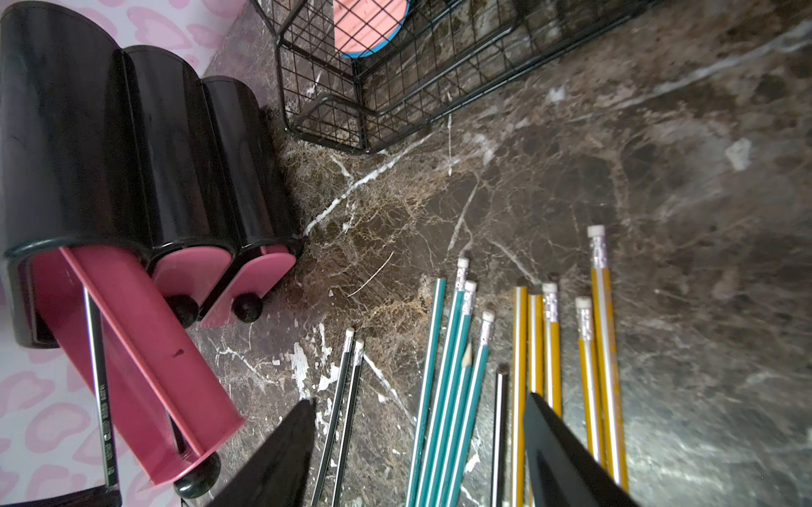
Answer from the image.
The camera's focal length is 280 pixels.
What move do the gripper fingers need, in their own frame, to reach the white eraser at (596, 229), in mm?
Right by 88 millimeters, up by 36 millimeters, forward by 67 millimeters

